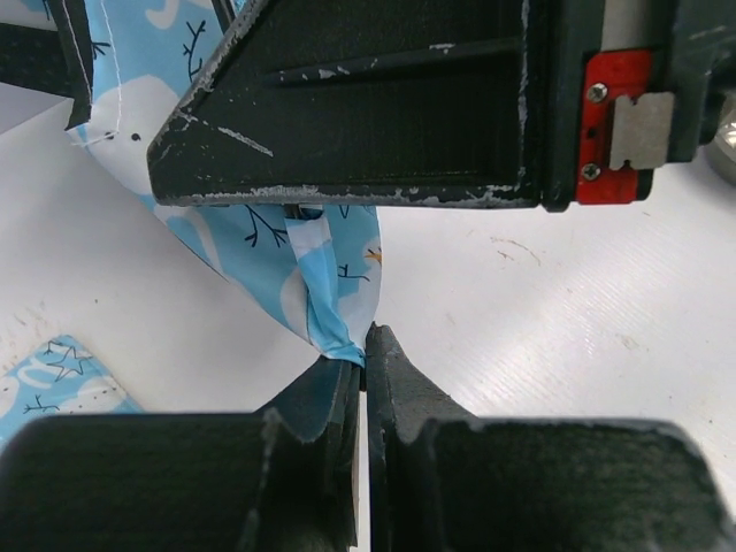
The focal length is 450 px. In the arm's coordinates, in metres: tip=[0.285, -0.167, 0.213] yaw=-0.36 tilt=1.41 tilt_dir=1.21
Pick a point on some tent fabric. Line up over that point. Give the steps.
Tent fabric: at (327, 300)
Where the gripper would land: (365, 335)
Error right in the image ≈ -0.011 m
Error up in the image ≈ -0.003 m
Image right, in the arm's axes = (cos(yaw), sin(yaw)) = (cos(-0.36), sin(-0.36)) = (0.936, -0.352)
Image up, in the arm's axes = (-sin(yaw), cos(yaw)) = (0.352, 0.936)
Move = error right · image right + error up · image up = -0.011 · (0.936, -0.352) + (-0.003) · (0.352, 0.936) = (-0.011, 0.001) m
Goal = tip + move = (0.285, -0.167) + (-0.011, 0.001) = (0.274, -0.166) m
Length of the move = √((-0.011)² + 0.001²) = 0.011 m
Lined up already (within 0.02 m)? 0.011 < 0.02, so yes
